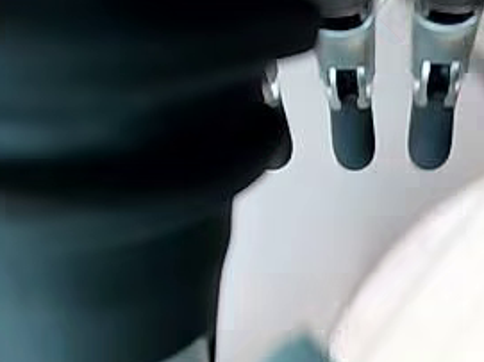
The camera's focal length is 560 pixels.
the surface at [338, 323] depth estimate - 97 cm
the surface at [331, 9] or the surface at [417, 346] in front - The surface at [331, 9]
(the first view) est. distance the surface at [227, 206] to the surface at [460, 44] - 11 cm
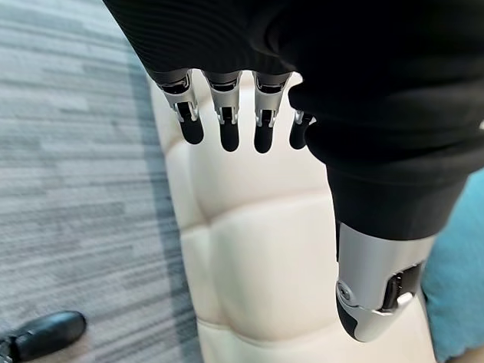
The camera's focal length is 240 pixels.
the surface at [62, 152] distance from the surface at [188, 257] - 37 cm
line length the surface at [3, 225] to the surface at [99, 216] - 16 cm
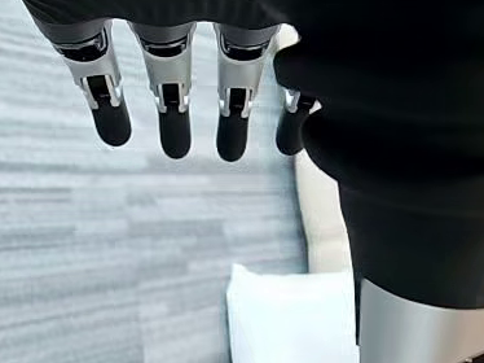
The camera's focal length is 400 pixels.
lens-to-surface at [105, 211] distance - 66 cm
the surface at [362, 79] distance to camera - 6 cm
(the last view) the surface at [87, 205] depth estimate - 64 cm
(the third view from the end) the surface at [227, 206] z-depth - 7 cm
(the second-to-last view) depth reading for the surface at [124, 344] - 49 cm
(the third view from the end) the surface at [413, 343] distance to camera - 76 cm
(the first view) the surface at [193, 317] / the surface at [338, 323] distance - 95 cm
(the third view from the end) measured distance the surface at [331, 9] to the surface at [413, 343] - 74 cm
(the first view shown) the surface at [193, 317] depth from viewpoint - 7 cm
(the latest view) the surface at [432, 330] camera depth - 6 cm
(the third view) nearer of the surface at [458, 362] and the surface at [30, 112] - The surface at [458, 362]
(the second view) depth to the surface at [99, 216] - 55 cm
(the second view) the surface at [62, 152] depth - 56 cm
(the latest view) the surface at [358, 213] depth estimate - 6 cm
